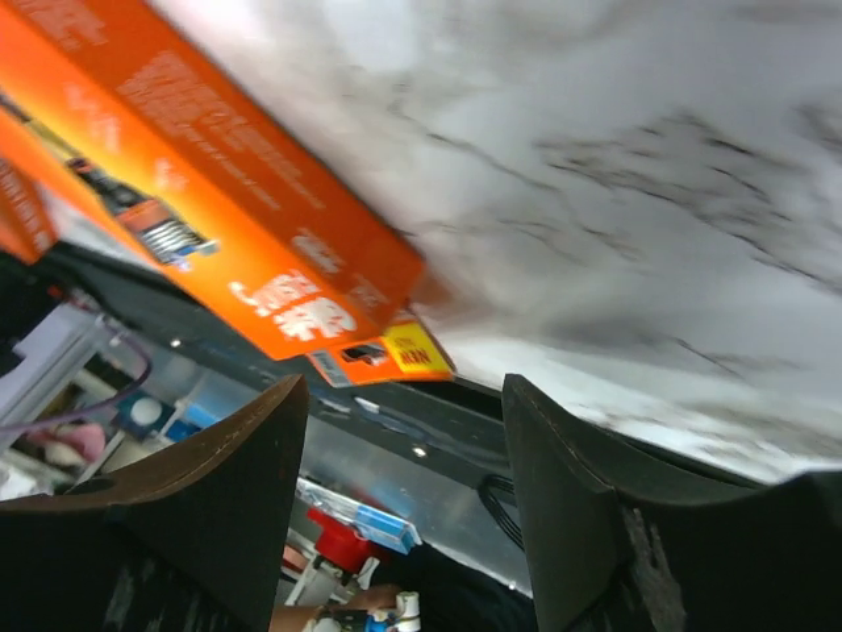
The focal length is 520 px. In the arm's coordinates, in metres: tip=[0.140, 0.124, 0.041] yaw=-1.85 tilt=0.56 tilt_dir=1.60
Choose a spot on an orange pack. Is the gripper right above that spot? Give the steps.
Orange pack: pixel (119, 115)
Spot straight below the gripper: (424, 355)
Offset right in the image ≈ -0.074 m
Offset up in the image ≈ 0.063 m
Image right, in the arm's axes = (cos(yaw), sin(yaw)) = (cos(-1.85), sin(-1.85)) = (-0.276, -0.961)
Image up, in the arm's axes = (-sin(yaw), cos(yaw)) = (0.961, -0.276)
Move = offset right · image right + offset up · image up = -0.074 · (-0.276, -0.961) + 0.063 · (0.961, -0.276) = (0.081, 0.054) m
Goal = tip + move = (0.140, 0.124) + (0.081, 0.054) = (0.221, 0.178) m
Length of the move = √(0.081² + 0.054²) = 0.097 m
Lined up (within 0.02 m)? 0.097 ≥ 0.02, so no
